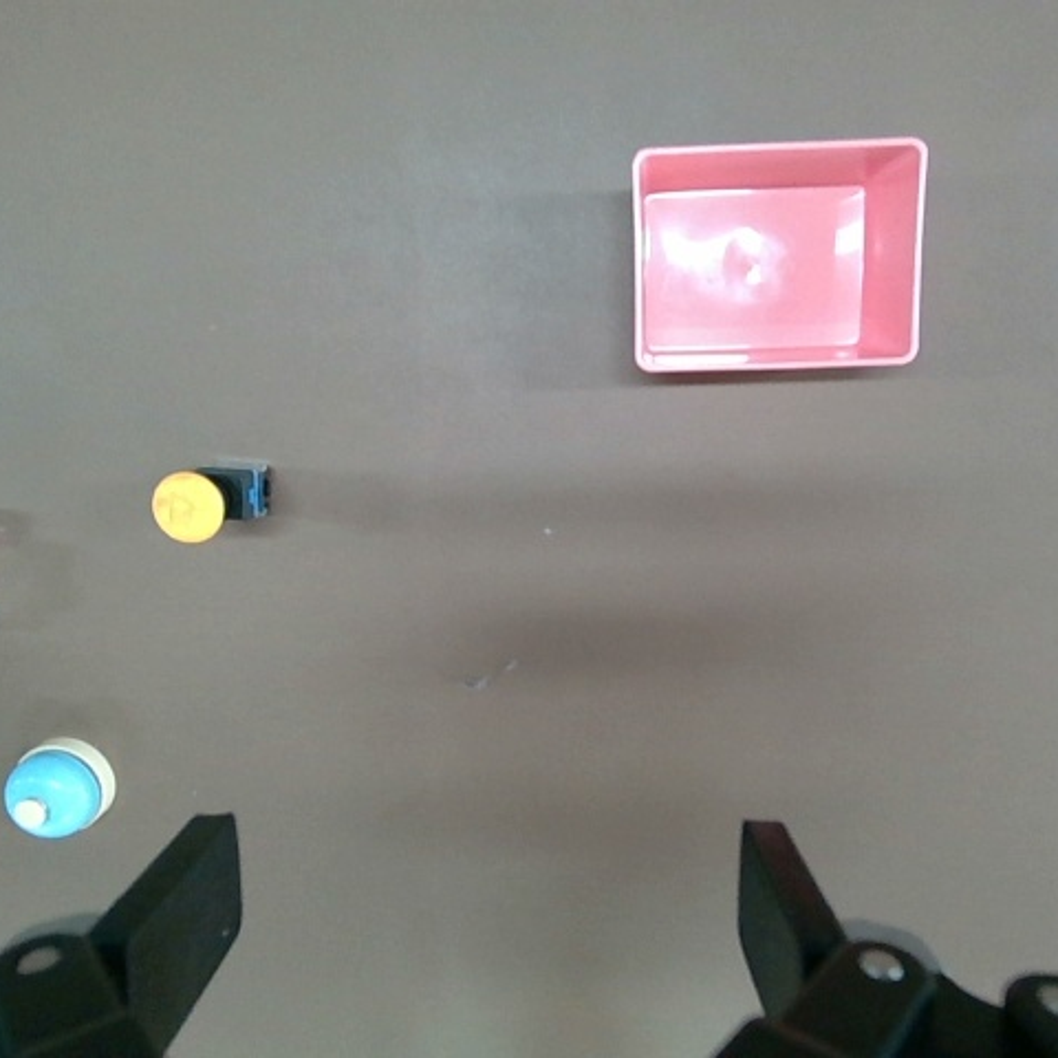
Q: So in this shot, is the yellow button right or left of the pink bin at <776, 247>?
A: left
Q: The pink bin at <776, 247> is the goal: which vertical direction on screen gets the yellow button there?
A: up
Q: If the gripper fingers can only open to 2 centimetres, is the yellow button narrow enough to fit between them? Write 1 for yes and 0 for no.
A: 0
